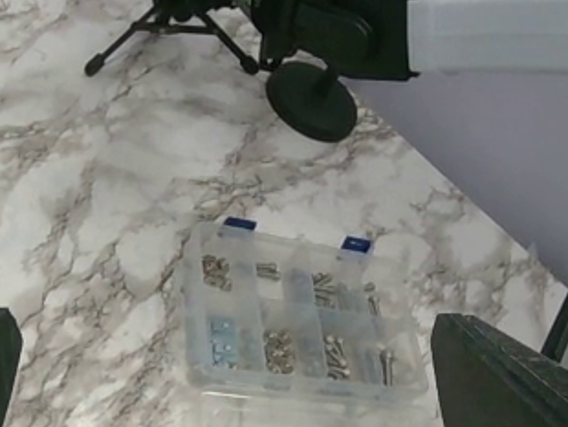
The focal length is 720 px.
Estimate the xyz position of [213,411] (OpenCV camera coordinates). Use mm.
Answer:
(-52, 146, 523)

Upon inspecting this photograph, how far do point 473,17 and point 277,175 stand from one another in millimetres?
316

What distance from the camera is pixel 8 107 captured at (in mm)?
602

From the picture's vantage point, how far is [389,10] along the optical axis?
451mm

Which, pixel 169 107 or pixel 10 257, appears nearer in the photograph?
pixel 10 257

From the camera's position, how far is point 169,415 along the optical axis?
504mm

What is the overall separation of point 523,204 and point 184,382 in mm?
508

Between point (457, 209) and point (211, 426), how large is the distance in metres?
0.428

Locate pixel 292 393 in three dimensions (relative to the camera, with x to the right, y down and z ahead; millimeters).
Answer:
(6, 142, 562)

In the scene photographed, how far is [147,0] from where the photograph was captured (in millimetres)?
785

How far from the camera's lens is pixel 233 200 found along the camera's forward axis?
0.663m

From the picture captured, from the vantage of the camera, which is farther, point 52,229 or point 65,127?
point 65,127

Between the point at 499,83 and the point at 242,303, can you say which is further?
the point at 499,83

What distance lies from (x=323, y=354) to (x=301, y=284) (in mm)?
66

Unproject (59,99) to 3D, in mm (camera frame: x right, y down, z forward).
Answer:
(-201, -101, 637)

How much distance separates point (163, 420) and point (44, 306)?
0.388 ft

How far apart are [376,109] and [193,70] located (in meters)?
0.262

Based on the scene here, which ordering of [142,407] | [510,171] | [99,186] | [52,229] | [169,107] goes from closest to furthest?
[142,407] → [52,229] → [99,186] → [169,107] → [510,171]

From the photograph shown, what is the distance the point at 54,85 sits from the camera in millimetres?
644

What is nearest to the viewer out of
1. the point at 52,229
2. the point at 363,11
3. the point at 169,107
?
the point at 363,11

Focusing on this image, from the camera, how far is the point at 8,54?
64.1cm

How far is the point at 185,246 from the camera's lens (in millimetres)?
599

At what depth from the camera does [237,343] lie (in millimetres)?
556
